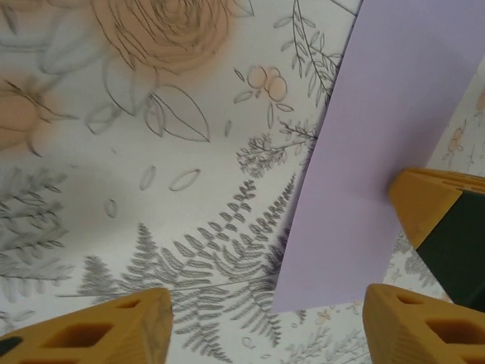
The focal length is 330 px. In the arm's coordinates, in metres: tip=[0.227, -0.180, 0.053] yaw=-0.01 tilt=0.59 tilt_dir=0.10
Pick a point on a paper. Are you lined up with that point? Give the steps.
Paper: at (421, 37)
Going straight down, the gripper lands at: (201, 232)
Gap right in the picture ≈ 0.125 m
Gap up in the picture ≈ 0.071 m
Picture right, in the arm's axes = (cos(yaw), sin(yaw)) = (cos(-0.01), sin(-0.01)) = (1.000, -0.010)
Picture up, in the arm's axes = (-sin(yaw), cos(yaw)) = (0.010, 1.000)
Move = gap right × picture right + gap up × picture up = 0.125 × (1.000, -0.010) + 0.071 × (0.010, 1.000) = (0.126, 0.070) m
Goal = tip + move = (0.227, -0.180) + (0.126, 0.070) = (0.353, -0.110) m
Length of the move = √(0.126² + 0.070²) = 0.144 m
Lined up (within 0.02 m)? 0.144 ≥ 0.02, so no
